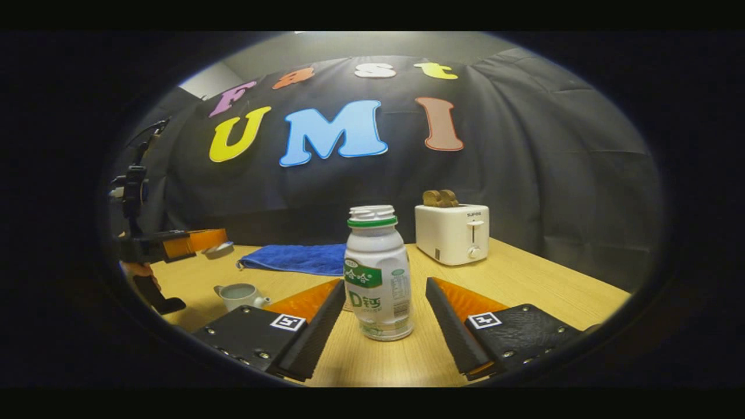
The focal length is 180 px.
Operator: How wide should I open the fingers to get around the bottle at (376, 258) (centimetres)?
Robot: 5.8 cm.
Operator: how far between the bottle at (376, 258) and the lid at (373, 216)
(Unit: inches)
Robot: 1.5 in.
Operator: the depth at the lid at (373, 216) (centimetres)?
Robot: 14.4 cm.
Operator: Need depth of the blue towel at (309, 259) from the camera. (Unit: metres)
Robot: 0.404 m.
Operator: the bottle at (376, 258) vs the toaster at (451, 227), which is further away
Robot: The toaster.
